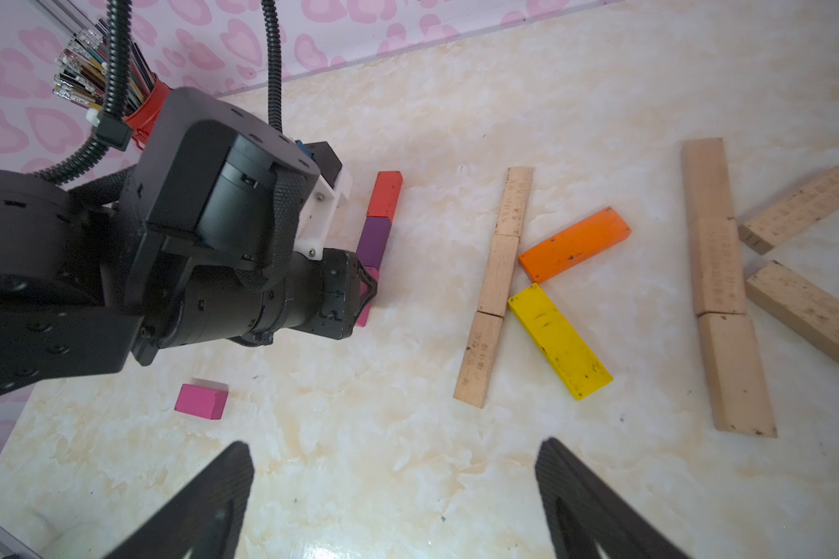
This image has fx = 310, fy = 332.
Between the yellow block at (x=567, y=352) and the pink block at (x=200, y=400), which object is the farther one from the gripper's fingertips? the pink block
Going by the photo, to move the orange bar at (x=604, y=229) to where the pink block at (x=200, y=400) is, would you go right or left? left
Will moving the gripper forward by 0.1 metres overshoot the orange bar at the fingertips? nope
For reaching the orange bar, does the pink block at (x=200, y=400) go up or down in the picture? up
